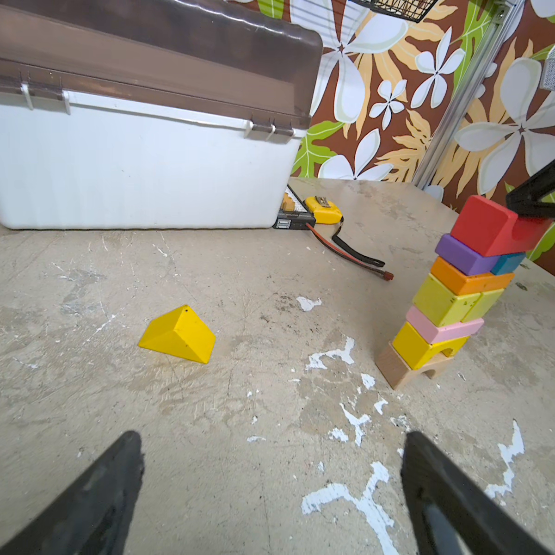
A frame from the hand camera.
Measured from the camera, what are the coordinates of the brown lid along x right, y down, z forward? Please use inches.
(-2.9, -7.3, 11.1)
